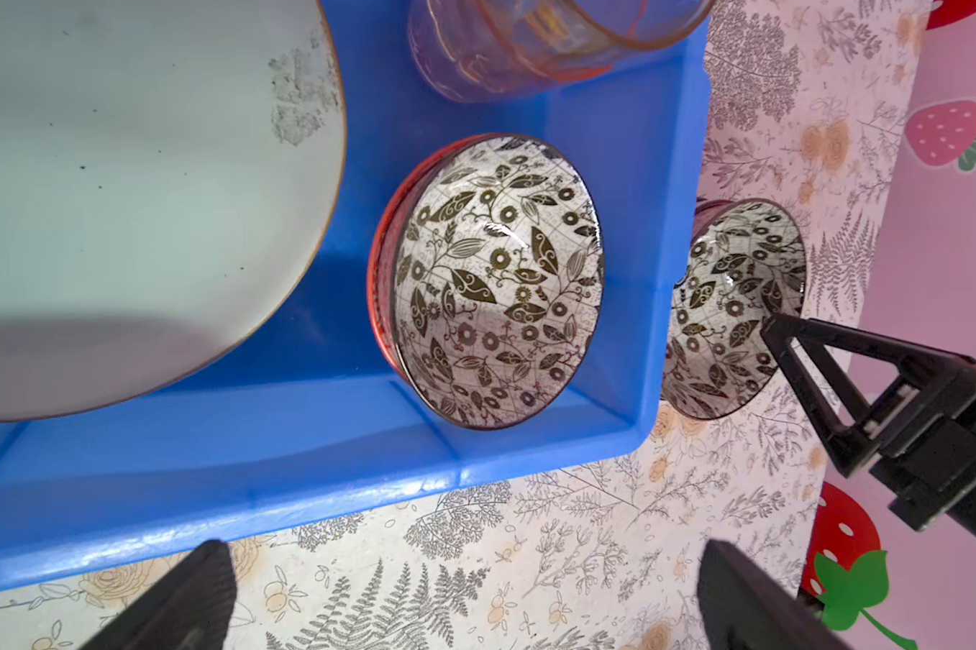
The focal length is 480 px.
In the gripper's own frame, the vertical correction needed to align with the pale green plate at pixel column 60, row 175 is 0.046 m up.
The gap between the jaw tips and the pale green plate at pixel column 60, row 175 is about 0.183 m.
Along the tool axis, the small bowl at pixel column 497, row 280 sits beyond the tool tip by 0.168 m.
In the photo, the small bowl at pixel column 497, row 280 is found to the right of the gripper.
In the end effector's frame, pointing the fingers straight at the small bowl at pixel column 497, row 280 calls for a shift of 0.017 m right and 0.021 m down.
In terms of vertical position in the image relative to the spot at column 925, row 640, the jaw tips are further up.
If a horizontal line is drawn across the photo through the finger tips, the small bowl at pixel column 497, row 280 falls above it.
